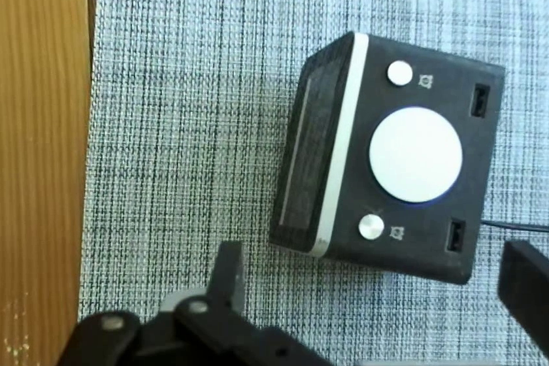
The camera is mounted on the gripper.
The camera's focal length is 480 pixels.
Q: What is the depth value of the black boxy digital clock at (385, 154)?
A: 20.0 cm
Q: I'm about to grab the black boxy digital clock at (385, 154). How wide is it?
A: 10.0 cm
